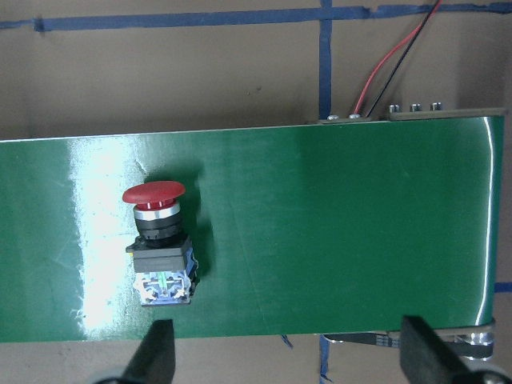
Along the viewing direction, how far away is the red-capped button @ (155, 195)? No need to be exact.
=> Close to 23cm.
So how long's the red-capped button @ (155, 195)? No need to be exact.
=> Approximately 4cm.
